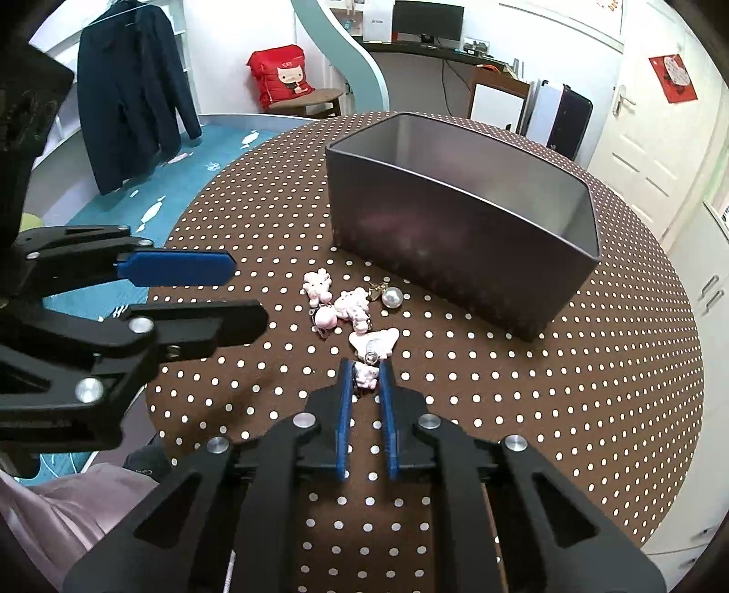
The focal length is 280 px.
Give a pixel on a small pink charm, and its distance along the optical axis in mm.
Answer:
[365, 376], 123 mm

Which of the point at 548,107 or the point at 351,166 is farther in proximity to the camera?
the point at 548,107

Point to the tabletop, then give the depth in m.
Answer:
[546,410], 0.115 m

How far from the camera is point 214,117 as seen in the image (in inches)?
41.39

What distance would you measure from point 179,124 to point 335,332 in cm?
149.1

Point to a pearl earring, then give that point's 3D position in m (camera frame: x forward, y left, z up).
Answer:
(391, 297), at (0.147, -0.014, 0.000)

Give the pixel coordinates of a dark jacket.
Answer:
(132, 91)

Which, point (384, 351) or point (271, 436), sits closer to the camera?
point (271, 436)

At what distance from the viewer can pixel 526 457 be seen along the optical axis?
0.188 ft

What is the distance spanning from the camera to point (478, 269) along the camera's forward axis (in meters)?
0.13

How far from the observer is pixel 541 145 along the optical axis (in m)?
0.34

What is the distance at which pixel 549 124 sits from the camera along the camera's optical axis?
108.1cm

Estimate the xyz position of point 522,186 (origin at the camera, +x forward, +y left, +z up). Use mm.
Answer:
(164, -110, 77)

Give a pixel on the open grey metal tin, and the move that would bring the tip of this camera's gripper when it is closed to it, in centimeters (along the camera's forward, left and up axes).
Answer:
(464, 227), offset (-1.3, -4.3, 6.7)

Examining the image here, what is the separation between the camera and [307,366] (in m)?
0.13

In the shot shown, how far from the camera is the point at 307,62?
4.718ft

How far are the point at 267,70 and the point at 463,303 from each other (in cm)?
181.4

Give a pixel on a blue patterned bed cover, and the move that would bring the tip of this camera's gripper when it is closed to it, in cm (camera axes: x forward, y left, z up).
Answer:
(191, 182), offset (64.0, 59.2, 42.9)

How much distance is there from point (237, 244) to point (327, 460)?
16.3 centimetres

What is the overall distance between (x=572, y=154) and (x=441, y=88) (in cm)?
112.0

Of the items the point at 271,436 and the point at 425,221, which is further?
the point at 425,221

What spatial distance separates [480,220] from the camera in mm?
108

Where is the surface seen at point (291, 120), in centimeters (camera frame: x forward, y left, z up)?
(86.2, 27.0, 65.1)
